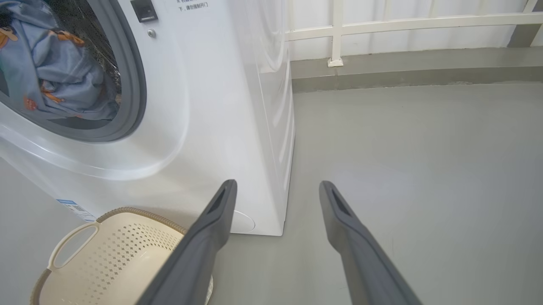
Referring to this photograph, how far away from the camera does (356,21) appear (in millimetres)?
897

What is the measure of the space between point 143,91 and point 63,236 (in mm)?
620

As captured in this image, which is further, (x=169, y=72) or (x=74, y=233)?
(x=74, y=233)

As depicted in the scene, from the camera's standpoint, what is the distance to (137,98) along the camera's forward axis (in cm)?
27.7

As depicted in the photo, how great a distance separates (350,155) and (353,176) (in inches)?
3.43

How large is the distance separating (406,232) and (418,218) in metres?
0.05

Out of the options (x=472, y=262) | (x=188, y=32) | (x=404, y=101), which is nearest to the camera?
(x=188, y=32)

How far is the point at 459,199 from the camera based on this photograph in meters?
0.48

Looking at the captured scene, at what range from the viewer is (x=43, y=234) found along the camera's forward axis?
0.59 metres

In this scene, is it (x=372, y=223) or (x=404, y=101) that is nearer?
(x=372, y=223)

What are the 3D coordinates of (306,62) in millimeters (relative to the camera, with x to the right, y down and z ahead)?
(187, -470, 1075)

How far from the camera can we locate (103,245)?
1.428 ft

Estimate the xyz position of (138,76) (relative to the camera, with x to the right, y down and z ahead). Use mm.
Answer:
(-166, -96, 257)

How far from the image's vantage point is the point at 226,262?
451 millimetres

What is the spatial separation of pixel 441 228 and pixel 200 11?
57.5cm

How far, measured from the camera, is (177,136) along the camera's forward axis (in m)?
0.31

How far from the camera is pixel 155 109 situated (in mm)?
289

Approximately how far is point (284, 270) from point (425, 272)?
26.6cm

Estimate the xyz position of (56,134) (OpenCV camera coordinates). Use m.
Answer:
(-0.386, -0.034, 0.356)

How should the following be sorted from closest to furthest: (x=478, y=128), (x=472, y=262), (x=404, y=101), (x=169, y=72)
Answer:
(x=169, y=72) → (x=472, y=262) → (x=478, y=128) → (x=404, y=101)

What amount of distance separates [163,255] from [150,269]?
3.7 centimetres

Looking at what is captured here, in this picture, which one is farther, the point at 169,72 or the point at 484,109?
the point at 484,109

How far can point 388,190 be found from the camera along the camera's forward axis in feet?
1.74
